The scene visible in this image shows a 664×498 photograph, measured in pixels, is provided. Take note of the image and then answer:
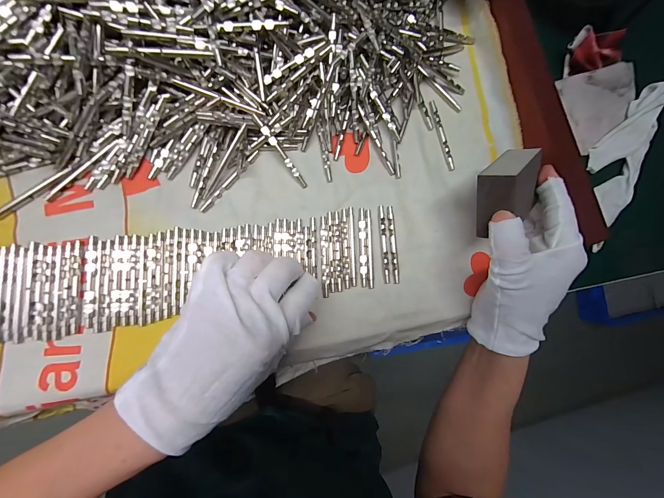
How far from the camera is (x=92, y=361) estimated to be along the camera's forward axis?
21.4 cm

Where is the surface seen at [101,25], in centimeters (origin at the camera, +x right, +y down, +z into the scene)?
(-16.1, -15.6, 20.0)

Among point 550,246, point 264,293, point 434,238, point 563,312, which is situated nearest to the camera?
point 264,293

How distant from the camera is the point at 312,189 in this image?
0.252m

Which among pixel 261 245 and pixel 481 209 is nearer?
pixel 481 209

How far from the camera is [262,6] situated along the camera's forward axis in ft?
0.700

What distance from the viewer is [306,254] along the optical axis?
24.2 cm

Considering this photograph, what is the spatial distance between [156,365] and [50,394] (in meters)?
0.108

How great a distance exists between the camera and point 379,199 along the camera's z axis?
259 millimetres

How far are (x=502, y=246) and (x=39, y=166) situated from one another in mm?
347

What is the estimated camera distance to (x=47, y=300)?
21.1cm

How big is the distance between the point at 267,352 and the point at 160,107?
0.203 meters

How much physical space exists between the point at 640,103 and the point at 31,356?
583 mm

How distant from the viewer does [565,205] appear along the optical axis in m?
0.212

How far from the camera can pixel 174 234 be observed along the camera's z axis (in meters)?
0.229

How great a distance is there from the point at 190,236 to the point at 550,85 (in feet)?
1.118

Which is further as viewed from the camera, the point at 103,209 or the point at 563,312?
the point at 563,312

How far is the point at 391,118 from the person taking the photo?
0.846 ft

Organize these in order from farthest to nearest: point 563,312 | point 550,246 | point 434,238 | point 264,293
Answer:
1. point 563,312
2. point 434,238
3. point 550,246
4. point 264,293

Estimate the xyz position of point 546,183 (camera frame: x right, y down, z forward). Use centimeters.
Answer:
(16.7, -5.1, 22.4)

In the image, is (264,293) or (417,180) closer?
(264,293)

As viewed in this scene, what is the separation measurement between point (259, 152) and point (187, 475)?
0.258m

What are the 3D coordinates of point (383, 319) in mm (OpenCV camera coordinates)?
(45, 61, 251)
